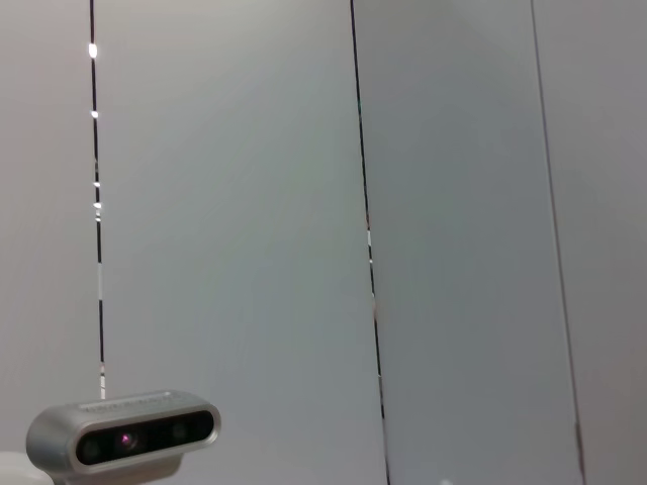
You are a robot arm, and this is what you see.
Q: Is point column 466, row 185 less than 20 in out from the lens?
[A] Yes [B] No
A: [B] No
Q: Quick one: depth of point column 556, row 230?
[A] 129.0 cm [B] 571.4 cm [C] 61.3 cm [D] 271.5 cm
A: [C] 61.3 cm
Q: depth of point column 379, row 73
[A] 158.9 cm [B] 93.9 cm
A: [B] 93.9 cm
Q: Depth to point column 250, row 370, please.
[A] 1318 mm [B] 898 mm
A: [B] 898 mm
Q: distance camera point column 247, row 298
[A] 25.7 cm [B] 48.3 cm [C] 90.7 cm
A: [C] 90.7 cm
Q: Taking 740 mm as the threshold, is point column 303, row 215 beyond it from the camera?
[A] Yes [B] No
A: [A] Yes
